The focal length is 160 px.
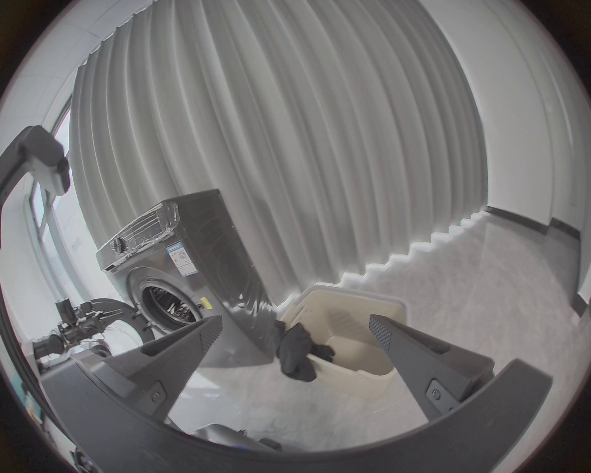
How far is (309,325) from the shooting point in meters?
0.588

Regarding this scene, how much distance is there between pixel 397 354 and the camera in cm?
6.7

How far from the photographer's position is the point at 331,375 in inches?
14.79

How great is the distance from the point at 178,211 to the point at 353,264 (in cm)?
97.0

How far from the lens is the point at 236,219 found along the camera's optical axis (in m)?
0.805

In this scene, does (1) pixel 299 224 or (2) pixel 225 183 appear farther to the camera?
(1) pixel 299 224

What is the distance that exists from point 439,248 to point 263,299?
1302mm

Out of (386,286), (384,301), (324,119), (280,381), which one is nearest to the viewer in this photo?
(384,301)

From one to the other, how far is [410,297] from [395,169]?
73.4cm

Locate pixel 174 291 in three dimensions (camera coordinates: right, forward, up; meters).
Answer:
(-0.440, 0.476, -0.201)

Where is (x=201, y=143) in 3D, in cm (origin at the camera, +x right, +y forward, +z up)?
(-46.8, 65.2, 45.9)

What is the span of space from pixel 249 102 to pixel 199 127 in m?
0.280

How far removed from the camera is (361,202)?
0.878 metres

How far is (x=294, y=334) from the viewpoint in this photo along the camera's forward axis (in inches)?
16.27

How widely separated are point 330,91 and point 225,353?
1.394 m

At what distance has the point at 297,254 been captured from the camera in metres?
0.947

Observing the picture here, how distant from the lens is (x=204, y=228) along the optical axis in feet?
1.771

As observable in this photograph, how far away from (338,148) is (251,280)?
2.653 feet

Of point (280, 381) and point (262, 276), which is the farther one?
point (262, 276)

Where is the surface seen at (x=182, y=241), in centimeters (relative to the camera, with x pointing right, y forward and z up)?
(-33.4, 40.7, -1.4)

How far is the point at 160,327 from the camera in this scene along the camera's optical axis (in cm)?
56.6

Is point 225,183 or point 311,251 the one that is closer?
point 225,183

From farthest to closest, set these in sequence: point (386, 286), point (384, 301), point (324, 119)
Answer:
1. point (386, 286)
2. point (324, 119)
3. point (384, 301)
